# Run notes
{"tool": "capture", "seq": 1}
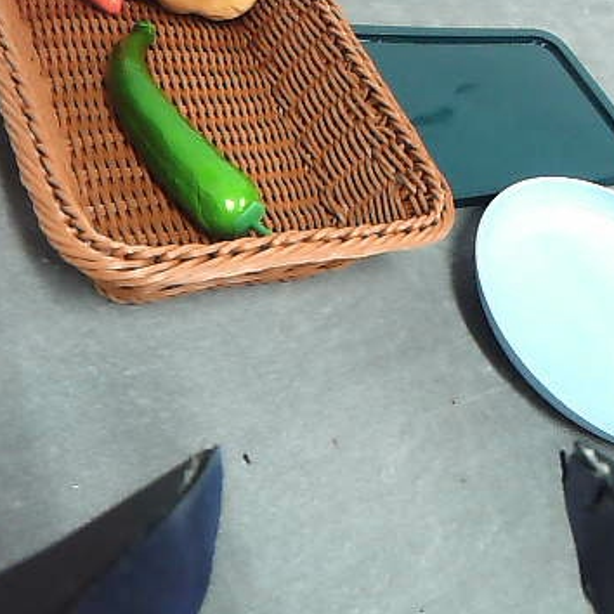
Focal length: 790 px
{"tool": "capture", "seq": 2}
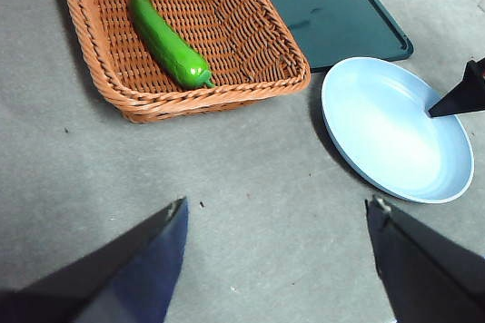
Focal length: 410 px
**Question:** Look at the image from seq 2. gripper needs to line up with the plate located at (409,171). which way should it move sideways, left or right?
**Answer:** right

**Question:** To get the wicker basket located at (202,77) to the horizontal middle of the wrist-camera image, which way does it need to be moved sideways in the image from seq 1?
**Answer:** right

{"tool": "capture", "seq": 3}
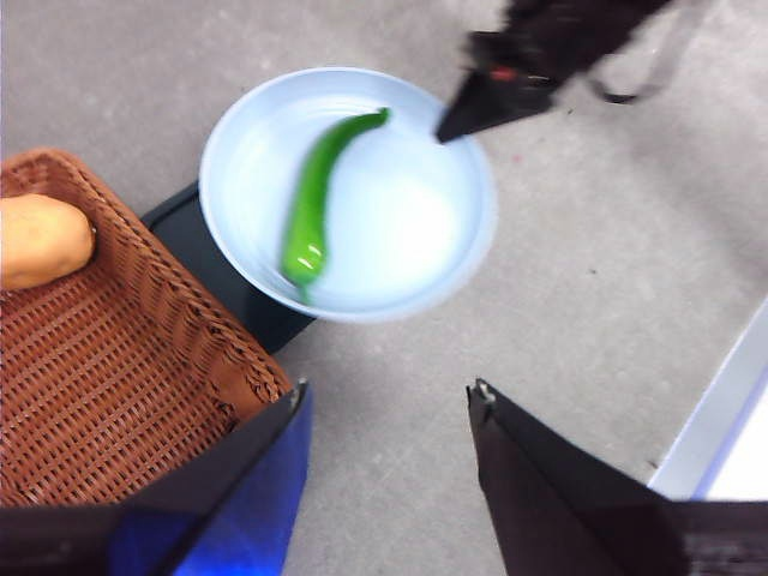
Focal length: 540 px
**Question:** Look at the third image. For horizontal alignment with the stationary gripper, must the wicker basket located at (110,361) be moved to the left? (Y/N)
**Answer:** N

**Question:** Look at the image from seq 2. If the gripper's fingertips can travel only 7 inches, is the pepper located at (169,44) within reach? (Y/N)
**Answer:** N

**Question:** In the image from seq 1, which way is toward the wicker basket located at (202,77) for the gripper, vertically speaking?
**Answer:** up

